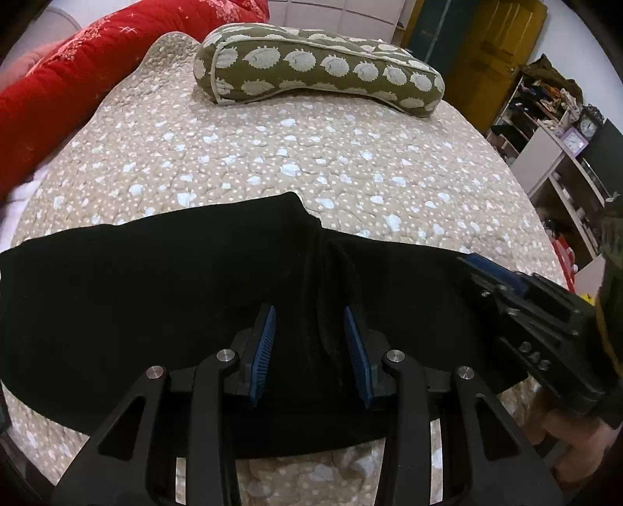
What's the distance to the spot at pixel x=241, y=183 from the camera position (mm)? Approximately 191 millimeters.
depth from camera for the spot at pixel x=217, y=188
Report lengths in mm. Approximately 184 millimeters.
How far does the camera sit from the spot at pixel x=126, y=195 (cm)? Approximately 16.5 centimeters.
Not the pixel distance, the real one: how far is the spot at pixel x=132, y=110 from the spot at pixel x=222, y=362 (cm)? Approximately 40.4 centimeters.
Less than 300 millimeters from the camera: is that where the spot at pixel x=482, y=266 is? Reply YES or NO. YES.
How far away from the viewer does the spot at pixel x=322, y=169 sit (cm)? Approximately 21.6 centimeters.
